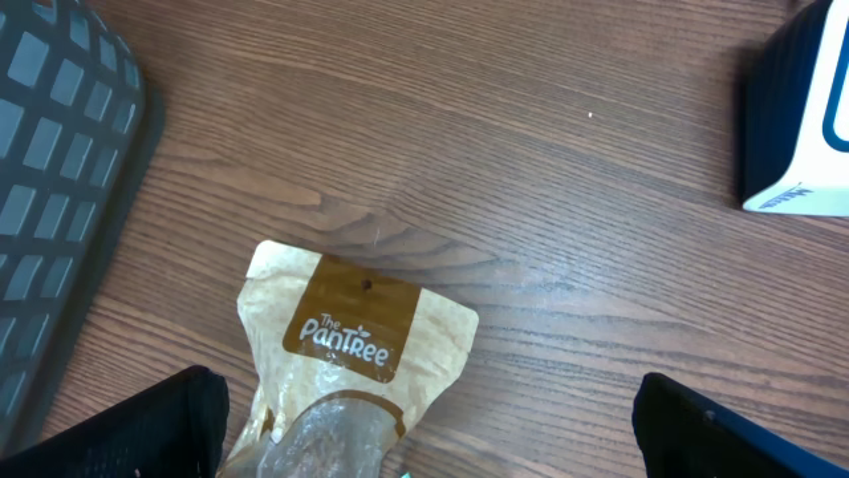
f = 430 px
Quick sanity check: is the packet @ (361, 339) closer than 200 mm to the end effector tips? yes
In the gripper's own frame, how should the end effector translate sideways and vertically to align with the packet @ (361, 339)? left by 37 mm, then down by 91 mm
